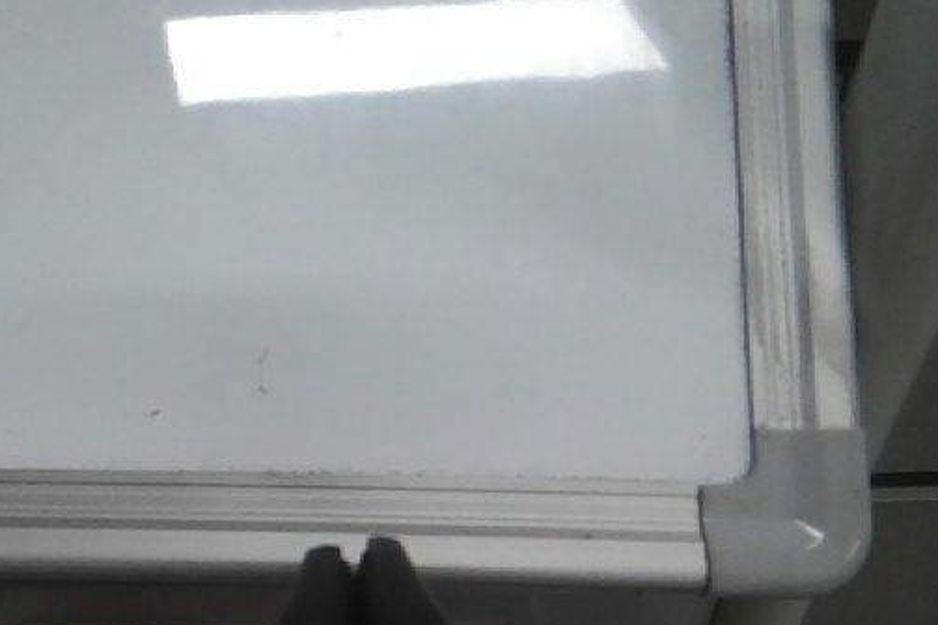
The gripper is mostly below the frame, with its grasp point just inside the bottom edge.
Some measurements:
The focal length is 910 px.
<question>how far do my fingers have to go to hit the board at 222,271, each way
A rough figure will do.</question>
<answer>Left 3 centimetres / up 2 centimetres / forward 9 centimetres</answer>
